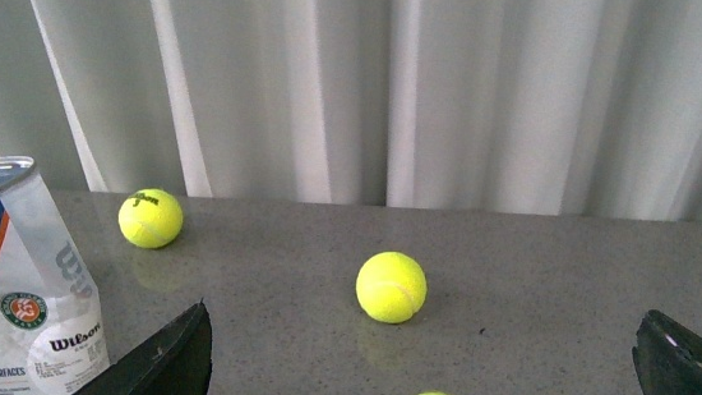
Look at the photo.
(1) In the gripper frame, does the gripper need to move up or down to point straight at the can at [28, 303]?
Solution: down
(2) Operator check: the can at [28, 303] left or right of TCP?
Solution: left
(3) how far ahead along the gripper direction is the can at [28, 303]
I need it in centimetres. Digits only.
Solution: 15.0
